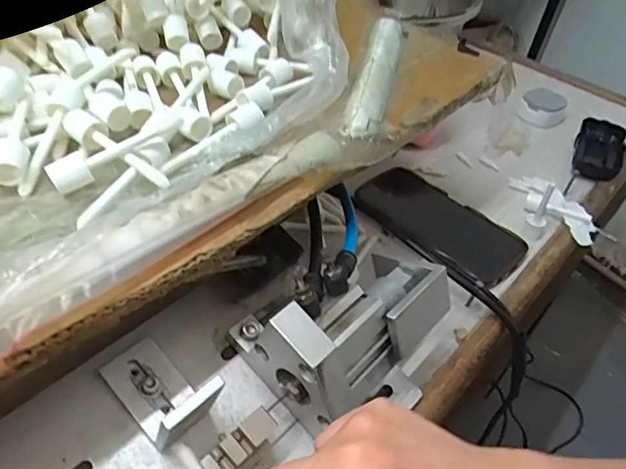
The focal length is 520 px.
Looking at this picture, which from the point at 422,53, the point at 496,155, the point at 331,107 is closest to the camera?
the point at 331,107

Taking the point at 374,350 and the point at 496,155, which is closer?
the point at 374,350

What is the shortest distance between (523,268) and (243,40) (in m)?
0.322

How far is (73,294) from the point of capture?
229 mm

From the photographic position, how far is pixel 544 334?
1.353 m

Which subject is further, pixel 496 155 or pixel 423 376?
pixel 496 155

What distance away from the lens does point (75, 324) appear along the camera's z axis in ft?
0.770

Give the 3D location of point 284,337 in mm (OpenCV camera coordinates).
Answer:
(-16, 57, 285)

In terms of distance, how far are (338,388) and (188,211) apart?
0.129m

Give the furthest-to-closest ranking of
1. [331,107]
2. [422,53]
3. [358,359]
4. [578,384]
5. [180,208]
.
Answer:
[578,384] → [422,53] → [331,107] → [358,359] → [180,208]

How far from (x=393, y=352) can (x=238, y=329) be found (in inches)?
3.97

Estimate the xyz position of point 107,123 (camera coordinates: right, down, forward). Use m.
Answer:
(-0.129, -0.070, 0.329)

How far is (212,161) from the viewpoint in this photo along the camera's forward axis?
32.1 centimetres

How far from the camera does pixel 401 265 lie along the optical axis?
1.211ft

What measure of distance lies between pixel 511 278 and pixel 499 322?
6.2cm

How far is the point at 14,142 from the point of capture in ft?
0.997

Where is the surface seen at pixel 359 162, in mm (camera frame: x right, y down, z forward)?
(30, -47, 335)

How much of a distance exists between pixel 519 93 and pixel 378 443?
1.971 feet

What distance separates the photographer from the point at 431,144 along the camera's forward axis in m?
0.626

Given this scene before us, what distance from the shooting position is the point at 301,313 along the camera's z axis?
0.293m

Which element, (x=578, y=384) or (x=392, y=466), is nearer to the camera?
(x=392, y=466)

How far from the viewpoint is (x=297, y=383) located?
301mm

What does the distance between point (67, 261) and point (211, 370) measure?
12.4cm
